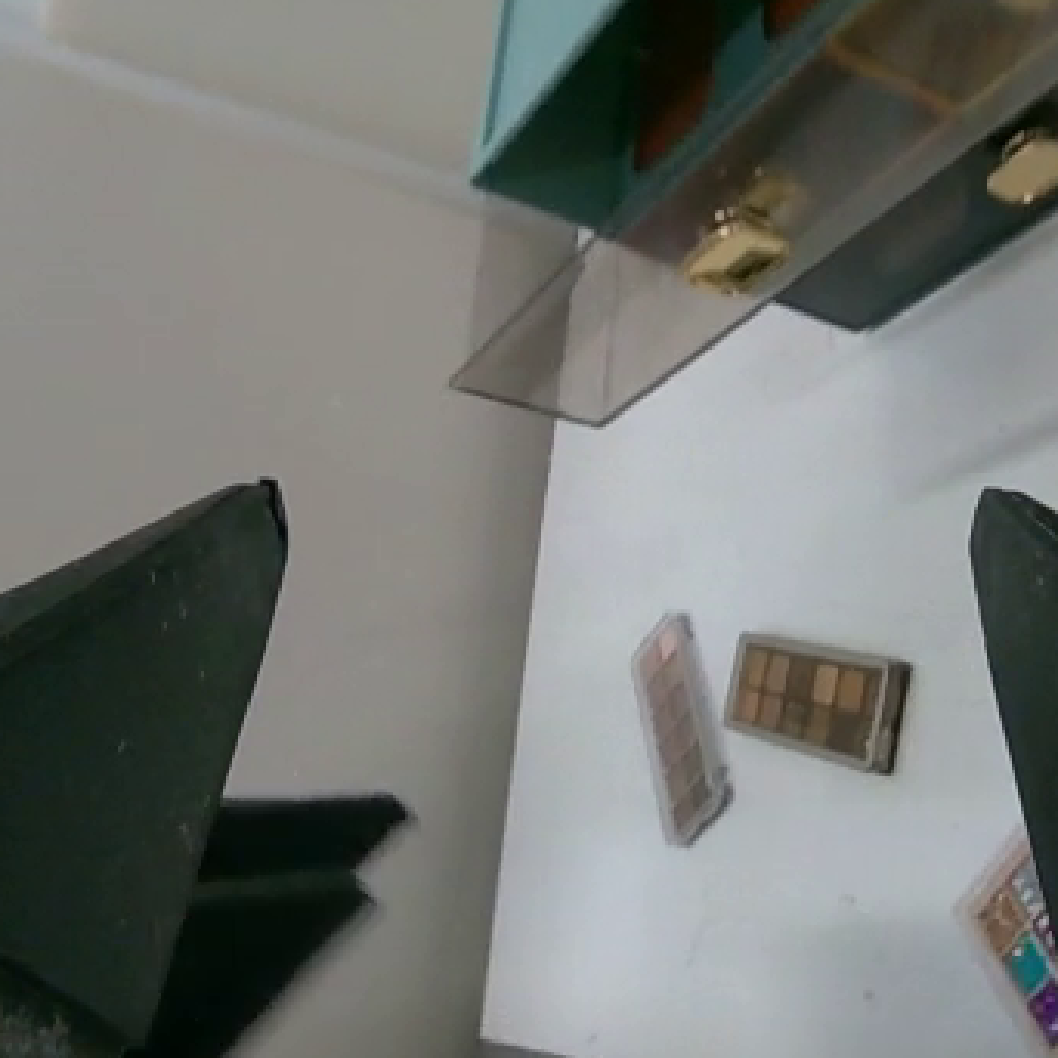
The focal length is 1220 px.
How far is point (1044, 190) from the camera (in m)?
0.524
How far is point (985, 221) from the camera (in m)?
0.572
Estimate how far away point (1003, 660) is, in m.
0.137
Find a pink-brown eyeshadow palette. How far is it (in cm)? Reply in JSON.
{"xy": [679, 716], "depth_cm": 69.9}
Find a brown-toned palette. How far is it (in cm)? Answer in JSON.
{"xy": [808, 697], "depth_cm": 60.0}
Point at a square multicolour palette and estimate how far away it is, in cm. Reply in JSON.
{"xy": [1044, 985], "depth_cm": 43.6}
